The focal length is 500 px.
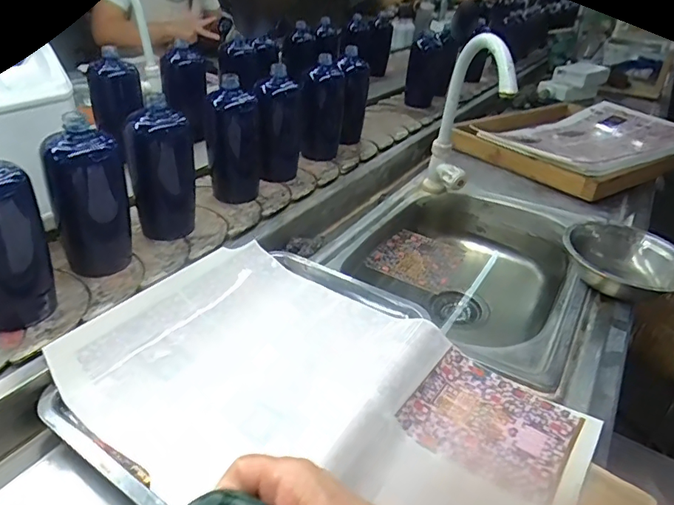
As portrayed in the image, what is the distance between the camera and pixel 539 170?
100.7 centimetres

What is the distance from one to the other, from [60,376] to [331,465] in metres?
0.271

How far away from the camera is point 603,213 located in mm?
893

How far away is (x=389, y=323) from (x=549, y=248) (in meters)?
0.479

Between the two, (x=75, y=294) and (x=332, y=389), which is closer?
(x=332, y=389)

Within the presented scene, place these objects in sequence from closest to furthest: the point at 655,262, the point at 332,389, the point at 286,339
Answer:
the point at 332,389, the point at 286,339, the point at 655,262

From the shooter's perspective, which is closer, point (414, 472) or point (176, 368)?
point (414, 472)

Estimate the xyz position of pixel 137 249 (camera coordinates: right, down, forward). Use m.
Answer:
(-0.270, -0.004, 0.668)

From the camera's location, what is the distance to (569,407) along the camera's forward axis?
498 millimetres

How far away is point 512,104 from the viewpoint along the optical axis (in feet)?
6.036

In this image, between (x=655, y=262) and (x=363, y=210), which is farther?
(x=363, y=210)

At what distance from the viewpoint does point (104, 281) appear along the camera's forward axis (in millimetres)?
609

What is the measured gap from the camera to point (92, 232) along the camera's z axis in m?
0.592

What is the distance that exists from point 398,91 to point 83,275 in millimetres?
1141

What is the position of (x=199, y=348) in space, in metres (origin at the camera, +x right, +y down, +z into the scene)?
(-0.147, 0.103, 0.532)

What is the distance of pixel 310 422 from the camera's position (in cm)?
44.6

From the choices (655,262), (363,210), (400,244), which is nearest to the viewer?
(655,262)

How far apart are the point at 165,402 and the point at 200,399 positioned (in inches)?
1.26

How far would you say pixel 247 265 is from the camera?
2.153ft

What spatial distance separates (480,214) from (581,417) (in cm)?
52.7

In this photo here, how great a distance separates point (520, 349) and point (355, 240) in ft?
1.059

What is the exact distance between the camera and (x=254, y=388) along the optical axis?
49.0cm

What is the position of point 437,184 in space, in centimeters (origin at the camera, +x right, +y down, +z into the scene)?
(19.3, -13.1, 94.6)
